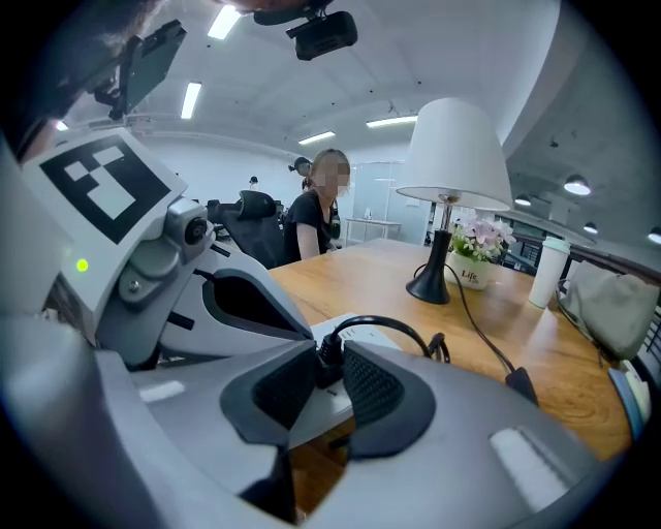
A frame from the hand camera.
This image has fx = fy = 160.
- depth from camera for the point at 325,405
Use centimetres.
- Around 8.6 cm.
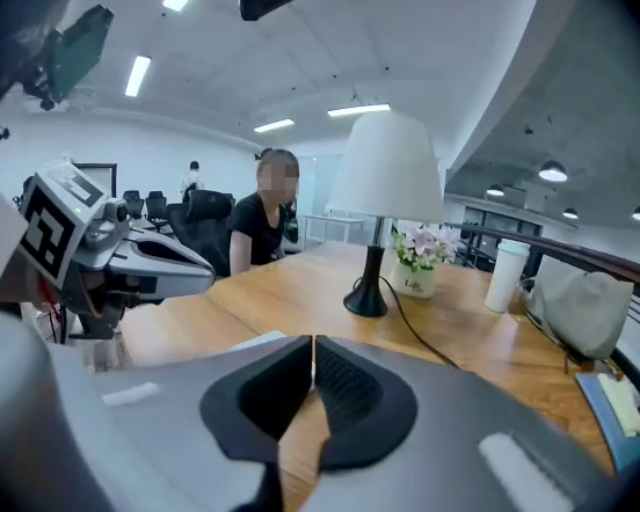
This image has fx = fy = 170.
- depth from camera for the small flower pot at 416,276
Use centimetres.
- Around 40.4 cm.
